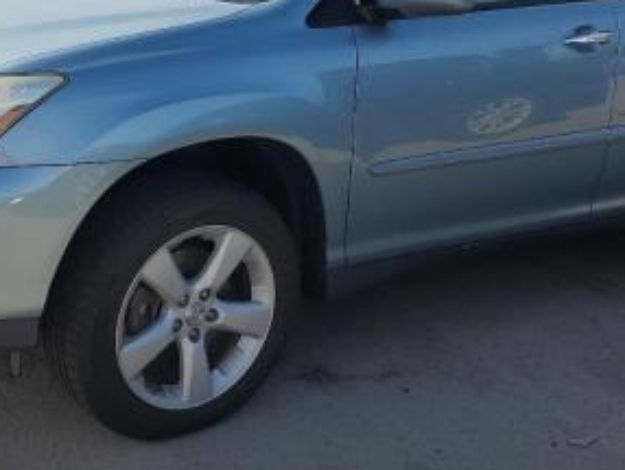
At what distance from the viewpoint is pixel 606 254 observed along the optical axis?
5514 millimetres

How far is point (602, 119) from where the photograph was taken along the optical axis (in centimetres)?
430

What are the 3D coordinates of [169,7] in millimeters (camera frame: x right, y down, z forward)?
(-439, -697, 3461)

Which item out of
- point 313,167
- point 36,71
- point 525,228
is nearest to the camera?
point 36,71

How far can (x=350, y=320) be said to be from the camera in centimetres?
448

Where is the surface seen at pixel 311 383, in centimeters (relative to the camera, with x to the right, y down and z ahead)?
(-1, 50, 392)

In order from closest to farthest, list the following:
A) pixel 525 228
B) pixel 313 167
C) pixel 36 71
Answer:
pixel 36 71 < pixel 313 167 < pixel 525 228

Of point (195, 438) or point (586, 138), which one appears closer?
point (195, 438)

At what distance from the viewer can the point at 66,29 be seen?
3229 millimetres

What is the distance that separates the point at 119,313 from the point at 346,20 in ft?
3.78

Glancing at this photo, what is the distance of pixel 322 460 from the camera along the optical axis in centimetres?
343

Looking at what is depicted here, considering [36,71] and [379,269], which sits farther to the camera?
[379,269]

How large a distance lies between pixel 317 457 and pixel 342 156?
0.91 metres

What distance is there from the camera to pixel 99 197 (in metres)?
3.09

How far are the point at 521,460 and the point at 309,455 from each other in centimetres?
64

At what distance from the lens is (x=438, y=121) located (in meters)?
3.77

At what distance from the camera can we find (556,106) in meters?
4.12

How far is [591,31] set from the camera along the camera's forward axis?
419cm

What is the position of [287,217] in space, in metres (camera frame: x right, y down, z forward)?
(-0.08, -0.06, 3.68)

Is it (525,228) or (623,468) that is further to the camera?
(525,228)

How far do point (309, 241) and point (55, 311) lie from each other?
0.89 metres

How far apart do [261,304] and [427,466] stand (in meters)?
0.68

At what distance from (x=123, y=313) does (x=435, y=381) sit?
128 centimetres
